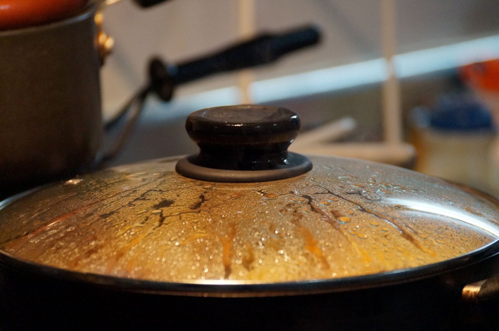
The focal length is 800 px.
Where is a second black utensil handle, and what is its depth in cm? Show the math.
Position in the image: (248, 53)
Endpoints: (171, 77), (320, 32)
Size in the image = √((320 - 171)² + (77 - 32)²) = 156 px
Real size ≈ 11.5 cm
Depth = focal length × real size / size in the image = 800 × 11.5 / 156 = 59.0 cm
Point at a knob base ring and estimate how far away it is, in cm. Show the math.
Position in the image: (244, 175)
Endpoints: (177, 172), (311, 169)
Size in the image = √((311 - 177)² + (172 - 169)²) = 134 px
Real size ≈ 6.1 cm
Depth = focal length × real size / size in the image = 800 × 6.1 / 134 = 36.4 cm
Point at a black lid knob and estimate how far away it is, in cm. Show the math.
Position in the image: (243, 144)
Endpoints: (178, 161), (307, 158)
Size in the image = √((307 - 178)² + (161 - 158)²) = 129 px
Real size ≈ 5.8 cm
Depth = focal length × real size / size in the image = 800 × 5.8 / 129 = 36.0 cm
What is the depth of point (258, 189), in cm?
35.0
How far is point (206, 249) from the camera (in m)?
0.309
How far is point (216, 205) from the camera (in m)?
0.336
